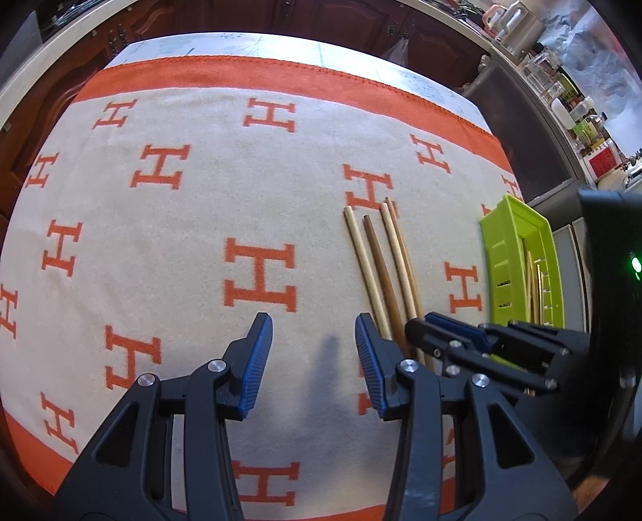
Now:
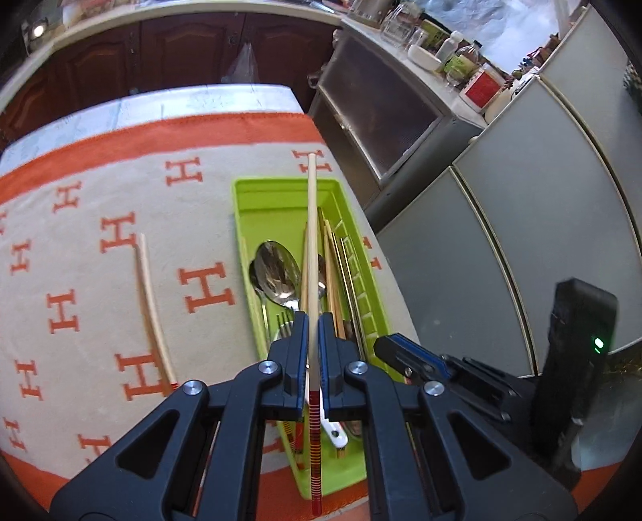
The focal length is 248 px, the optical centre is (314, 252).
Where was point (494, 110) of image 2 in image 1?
[607, 183]
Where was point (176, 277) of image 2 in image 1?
[442, 270]
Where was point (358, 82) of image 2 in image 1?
[501, 114]
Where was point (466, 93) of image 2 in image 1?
[589, 160]
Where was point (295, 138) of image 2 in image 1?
[498, 162]
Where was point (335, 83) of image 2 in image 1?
hidden
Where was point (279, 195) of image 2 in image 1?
[514, 219]
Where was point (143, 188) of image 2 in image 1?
[392, 152]
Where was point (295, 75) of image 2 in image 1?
hidden
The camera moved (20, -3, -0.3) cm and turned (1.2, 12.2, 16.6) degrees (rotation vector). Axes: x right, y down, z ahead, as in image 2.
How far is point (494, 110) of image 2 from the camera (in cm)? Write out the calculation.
In image 1: (607, 183)
Lens distortion: too large to triangulate
Depth ≈ 48.1 cm
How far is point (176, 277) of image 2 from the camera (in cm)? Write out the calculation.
In image 1: (442, 270)
Lens distortion: too large to triangulate
Depth ≈ 21.1 cm
